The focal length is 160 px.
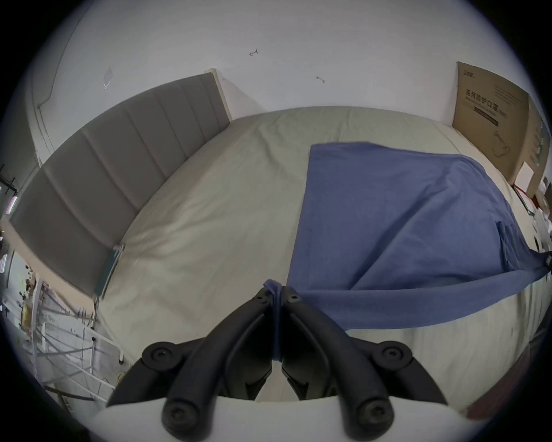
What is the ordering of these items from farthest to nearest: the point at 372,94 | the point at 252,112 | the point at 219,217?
the point at 252,112 > the point at 372,94 > the point at 219,217

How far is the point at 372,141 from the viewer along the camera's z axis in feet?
1.288

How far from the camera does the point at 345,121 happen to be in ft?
1.747

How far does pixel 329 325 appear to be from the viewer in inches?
2.47

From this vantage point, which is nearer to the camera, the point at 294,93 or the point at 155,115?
the point at 155,115

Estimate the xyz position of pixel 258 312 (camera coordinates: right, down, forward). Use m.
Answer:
(-0.009, 0.047, 0.076)

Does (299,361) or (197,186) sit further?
(197,186)

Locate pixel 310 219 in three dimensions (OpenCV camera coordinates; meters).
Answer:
(0.053, -0.003, 0.252)

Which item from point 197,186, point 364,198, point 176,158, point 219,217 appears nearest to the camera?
point 364,198

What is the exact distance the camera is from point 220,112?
76.7cm

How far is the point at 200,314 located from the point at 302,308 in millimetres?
175

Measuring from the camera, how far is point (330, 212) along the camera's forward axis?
0.826 feet

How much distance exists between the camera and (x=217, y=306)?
18.8 cm

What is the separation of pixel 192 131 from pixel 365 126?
71.6 centimetres

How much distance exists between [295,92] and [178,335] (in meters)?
1.083

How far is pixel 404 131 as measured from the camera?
42.5 centimetres

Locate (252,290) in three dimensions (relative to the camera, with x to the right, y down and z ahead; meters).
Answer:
(-0.030, 0.088, 0.196)

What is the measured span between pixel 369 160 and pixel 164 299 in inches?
19.29

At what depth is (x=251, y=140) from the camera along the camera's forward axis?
53.1 cm

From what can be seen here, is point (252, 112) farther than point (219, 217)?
Yes

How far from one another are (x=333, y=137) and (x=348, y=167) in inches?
7.13

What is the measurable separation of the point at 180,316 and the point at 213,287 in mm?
69

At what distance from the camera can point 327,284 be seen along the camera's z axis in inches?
7.13
